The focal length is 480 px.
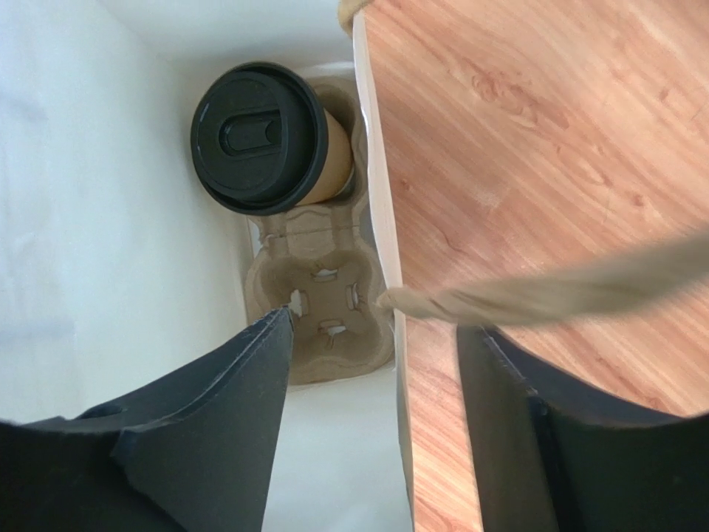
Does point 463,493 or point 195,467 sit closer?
point 195,467

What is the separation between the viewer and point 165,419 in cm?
6.7

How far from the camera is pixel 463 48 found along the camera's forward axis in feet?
1.206

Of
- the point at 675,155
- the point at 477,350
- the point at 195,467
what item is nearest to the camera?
the point at 195,467

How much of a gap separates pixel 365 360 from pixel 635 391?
8.54 inches

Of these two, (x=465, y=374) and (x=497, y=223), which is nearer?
(x=465, y=374)

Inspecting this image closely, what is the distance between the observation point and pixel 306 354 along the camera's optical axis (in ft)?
1.256

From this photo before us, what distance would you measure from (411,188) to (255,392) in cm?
29.2

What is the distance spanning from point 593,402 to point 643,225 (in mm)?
348

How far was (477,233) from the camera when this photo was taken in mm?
373

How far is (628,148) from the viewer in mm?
360

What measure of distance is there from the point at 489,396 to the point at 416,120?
12.13 inches

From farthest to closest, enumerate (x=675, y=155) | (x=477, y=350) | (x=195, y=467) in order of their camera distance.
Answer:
(x=675, y=155), (x=477, y=350), (x=195, y=467)

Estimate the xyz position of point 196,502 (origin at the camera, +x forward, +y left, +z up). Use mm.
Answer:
(75, 24, -37)

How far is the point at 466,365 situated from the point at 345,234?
0.253 metres

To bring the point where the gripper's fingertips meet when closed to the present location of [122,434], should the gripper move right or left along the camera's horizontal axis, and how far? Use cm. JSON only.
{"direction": "left", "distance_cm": 3.1}

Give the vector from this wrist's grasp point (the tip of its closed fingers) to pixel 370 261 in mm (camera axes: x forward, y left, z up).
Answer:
(224, -7, 20)

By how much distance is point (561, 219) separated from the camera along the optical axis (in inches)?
14.45

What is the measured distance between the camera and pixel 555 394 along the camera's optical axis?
0.259 feet

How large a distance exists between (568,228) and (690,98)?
0.447 feet

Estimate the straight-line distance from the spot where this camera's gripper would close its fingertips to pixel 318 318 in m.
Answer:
0.238

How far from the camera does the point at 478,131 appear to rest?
0.370 metres

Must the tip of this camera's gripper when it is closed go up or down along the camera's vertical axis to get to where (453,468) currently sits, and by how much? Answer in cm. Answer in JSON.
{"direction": "down", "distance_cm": 14.8}

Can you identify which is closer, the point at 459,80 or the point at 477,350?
the point at 477,350

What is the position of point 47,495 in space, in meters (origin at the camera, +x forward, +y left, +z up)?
(0.047, 0.030, -0.022)

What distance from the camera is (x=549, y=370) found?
0.093 metres

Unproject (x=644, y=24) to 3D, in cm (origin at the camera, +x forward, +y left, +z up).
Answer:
(35.4, -22.4, 18.7)
